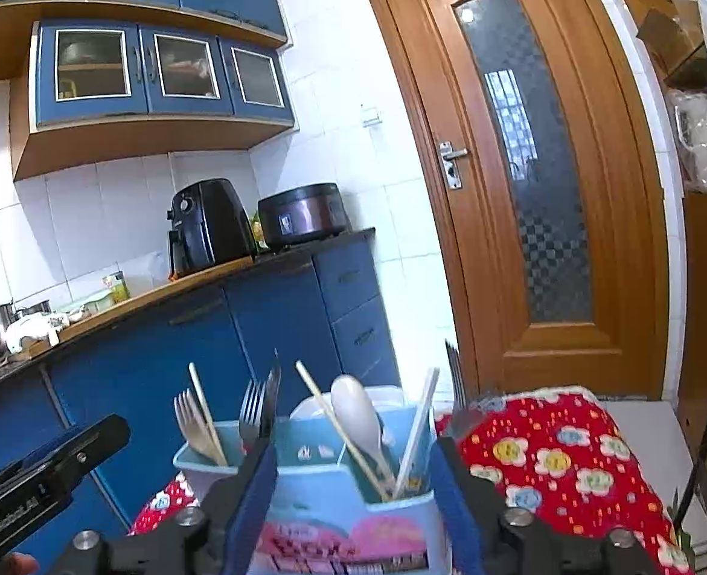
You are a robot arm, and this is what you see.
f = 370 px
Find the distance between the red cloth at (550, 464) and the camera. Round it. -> 0.30 meters
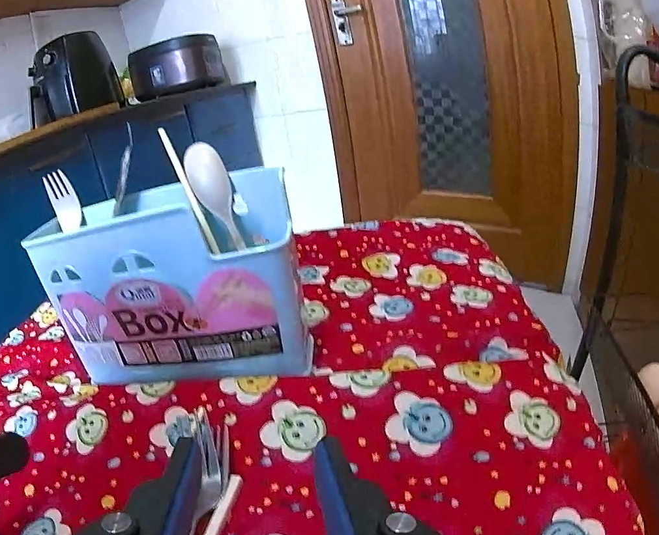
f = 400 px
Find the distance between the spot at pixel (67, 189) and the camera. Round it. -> 0.26 meters
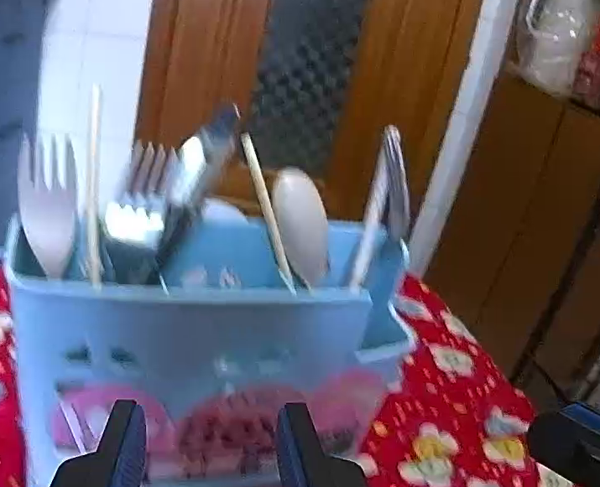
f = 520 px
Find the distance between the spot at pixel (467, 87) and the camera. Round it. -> 1.40 meters
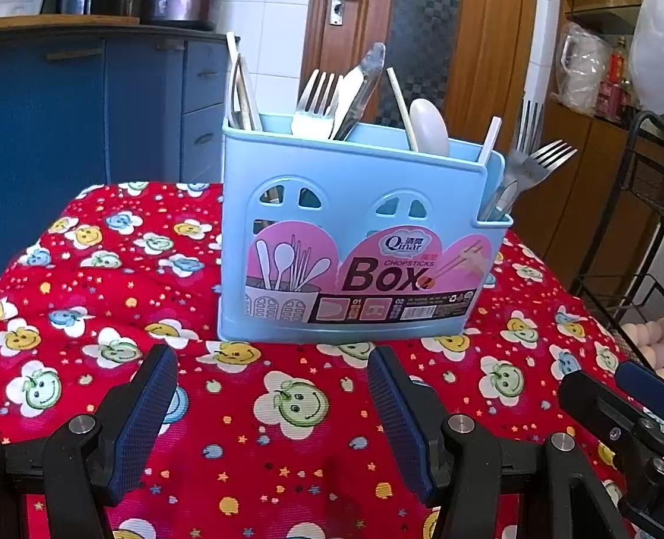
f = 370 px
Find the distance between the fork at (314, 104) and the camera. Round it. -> 0.21 meters
